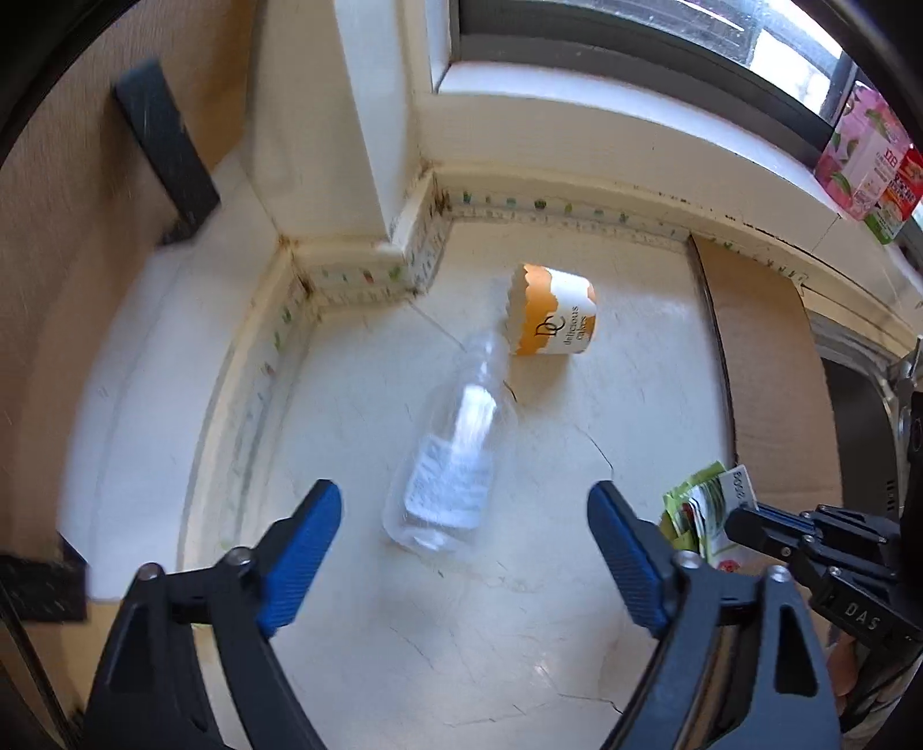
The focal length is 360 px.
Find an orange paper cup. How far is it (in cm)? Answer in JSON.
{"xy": [551, 318], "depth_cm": 17.5}
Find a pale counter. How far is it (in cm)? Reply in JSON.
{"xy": [520, 635], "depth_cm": 15.1}
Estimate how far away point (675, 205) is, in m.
0.251
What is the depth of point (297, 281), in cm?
24.3
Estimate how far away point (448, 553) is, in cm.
17.1
